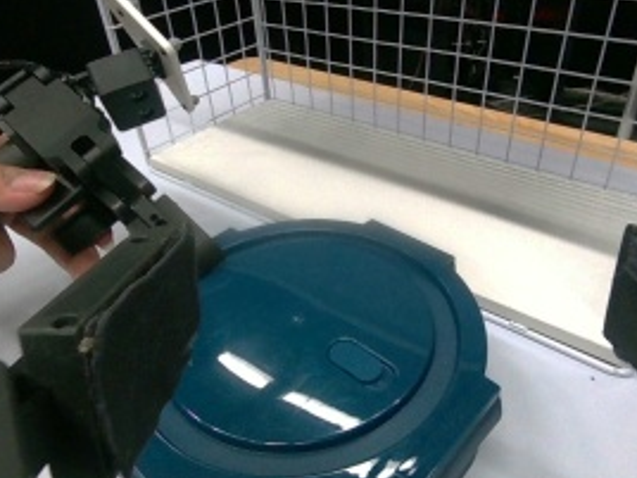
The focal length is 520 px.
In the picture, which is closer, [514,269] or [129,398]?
[129,398]

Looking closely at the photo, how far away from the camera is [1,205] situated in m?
0.24

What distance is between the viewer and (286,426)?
17.0cm

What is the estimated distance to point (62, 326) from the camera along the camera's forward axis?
65mm

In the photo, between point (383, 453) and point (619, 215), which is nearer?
point (383, 453)

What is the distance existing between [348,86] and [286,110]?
10.1 cm

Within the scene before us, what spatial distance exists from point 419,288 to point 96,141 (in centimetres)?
15.2

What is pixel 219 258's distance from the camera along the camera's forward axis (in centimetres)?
24.3

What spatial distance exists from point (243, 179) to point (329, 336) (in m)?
0.24

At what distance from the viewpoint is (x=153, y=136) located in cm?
52.2

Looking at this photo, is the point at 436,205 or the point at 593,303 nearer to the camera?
the point at 593,303

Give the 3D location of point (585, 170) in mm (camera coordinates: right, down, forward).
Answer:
(222, -57, 412)

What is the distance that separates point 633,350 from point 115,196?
210 millimetres

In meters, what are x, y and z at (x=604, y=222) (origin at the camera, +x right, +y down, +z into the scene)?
(0.193, -0.011, 0.335)

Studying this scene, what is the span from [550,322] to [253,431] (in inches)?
6.97

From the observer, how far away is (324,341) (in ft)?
0.65

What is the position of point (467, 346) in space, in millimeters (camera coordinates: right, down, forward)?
(57, 41, 194)

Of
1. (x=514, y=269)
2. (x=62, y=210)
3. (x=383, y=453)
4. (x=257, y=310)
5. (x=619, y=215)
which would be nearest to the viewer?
(x=383, y=453)

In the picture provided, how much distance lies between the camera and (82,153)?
23.1 cm

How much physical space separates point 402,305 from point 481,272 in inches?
4.46

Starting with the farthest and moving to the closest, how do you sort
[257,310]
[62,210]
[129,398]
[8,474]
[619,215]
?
[619,215], [62,210], [257,310], [129,398], [8,474]

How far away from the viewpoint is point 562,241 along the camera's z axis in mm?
323

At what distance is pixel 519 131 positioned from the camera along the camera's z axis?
0.48m
